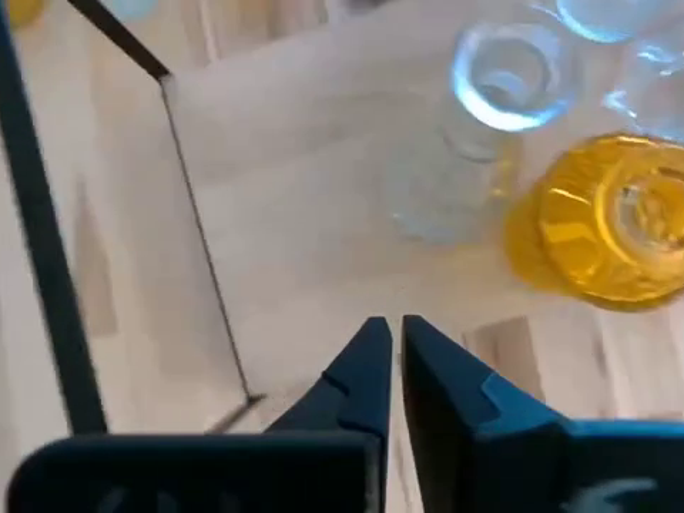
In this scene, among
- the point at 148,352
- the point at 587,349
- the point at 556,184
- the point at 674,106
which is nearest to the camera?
the point at 556,184

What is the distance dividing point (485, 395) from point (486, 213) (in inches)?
8.16

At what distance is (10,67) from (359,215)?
0.562 ft

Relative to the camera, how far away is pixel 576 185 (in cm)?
17.1

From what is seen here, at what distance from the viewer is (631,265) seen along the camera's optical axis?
0.16m

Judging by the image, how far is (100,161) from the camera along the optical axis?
1.072 ft

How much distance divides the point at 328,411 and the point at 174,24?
0.35m

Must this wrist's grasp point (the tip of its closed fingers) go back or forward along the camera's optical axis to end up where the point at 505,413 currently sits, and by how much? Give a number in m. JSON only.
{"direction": "back", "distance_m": 0.047}

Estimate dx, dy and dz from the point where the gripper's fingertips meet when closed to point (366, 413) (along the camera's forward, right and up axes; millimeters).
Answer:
(-47, -9, -3)

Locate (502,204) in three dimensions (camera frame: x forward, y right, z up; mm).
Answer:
(259, 90, 29)

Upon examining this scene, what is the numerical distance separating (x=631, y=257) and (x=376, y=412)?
0.448 ft

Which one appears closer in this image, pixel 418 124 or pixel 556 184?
pixel 556 184

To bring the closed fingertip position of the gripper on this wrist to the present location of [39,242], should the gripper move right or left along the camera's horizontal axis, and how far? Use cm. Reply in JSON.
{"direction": "left", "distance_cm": 9.9}

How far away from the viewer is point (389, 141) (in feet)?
0.88

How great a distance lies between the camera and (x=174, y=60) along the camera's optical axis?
32.8 cm

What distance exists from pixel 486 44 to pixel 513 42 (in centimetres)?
1.6

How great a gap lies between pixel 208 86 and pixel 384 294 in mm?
161

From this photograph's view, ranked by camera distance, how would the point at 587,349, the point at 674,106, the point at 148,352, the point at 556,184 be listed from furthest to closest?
the point at 148,352, the point at 587,349, the point at 674,106, the point at 556,184

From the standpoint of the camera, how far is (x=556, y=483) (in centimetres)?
3.8

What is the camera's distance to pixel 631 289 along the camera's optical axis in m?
0.17

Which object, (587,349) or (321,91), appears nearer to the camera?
(321,91)

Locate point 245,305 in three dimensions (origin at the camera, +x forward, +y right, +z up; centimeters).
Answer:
(26.7, -5.5, -2.8)

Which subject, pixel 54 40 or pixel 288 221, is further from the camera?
pixel 54 40

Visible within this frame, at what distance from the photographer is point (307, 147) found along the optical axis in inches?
10.67

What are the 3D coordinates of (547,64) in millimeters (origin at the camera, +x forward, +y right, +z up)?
(263, 119, 110)

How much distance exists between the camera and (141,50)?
0.821ft

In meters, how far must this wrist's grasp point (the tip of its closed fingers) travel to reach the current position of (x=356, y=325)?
0.15
